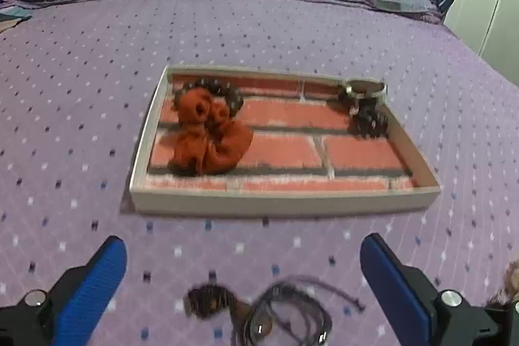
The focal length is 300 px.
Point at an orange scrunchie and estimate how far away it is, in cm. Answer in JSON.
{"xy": [212, 141], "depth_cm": 31.5}
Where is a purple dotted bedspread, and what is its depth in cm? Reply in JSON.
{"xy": [0, 189], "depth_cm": 25.0}
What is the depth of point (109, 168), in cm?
30.1
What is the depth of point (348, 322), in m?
0.199
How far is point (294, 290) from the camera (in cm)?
20.9
